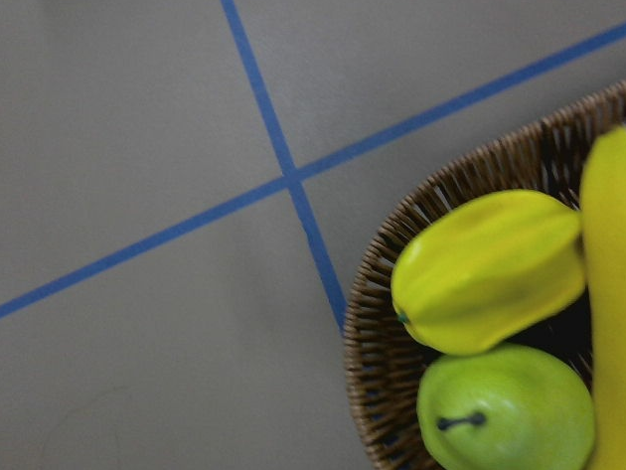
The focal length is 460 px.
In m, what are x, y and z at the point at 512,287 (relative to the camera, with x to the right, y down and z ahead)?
(0.093, 0.025, 0.214)

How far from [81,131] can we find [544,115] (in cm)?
36.3

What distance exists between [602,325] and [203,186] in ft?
0.884

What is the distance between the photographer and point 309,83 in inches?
13.82

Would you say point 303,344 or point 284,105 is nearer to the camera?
point 303,344

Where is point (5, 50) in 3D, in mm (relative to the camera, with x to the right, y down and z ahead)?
(-302, -182, 447)

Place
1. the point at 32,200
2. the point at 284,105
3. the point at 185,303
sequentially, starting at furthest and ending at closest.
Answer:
the point at 32,200 → the point at 284,105 → the point at 185,303

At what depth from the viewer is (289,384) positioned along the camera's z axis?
0.294 metres

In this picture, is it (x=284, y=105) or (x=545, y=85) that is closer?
(x=545, y=85)

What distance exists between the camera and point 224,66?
376mm

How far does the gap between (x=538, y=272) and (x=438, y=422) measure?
83 mm

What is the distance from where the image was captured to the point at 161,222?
0.350 metres

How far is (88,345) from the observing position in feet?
1.106

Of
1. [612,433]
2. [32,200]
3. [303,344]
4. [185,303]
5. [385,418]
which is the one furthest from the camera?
[32,200]

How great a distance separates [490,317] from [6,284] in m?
0.365

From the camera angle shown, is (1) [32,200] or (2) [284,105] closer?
(2) [284,105]

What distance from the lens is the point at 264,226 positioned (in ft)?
1.076

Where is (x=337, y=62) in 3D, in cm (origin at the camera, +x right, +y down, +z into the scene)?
(1.9, -13.2, 35.0)

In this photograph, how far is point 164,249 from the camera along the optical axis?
0.343 m

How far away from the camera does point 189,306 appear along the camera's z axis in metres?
0.326

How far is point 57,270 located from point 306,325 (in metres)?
0.209

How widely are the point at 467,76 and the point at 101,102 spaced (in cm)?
30.2

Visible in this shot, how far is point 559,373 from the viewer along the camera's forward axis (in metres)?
0.199
